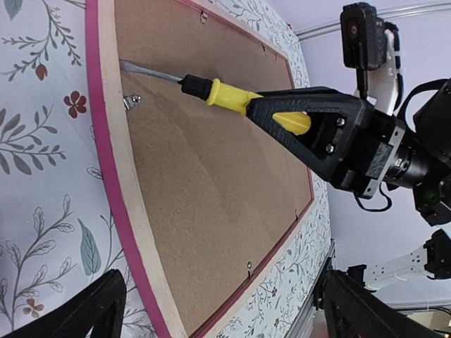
Would turning the camera left swing it toward or away from the pink strip near [106, 154]?
Options: away from | toward
toward
Quick one: tapping the screwdriver near [220, 94] to move it farther from the pink strip near [106, 154]. right or left side, as seen in the image?
Options: right | left
left
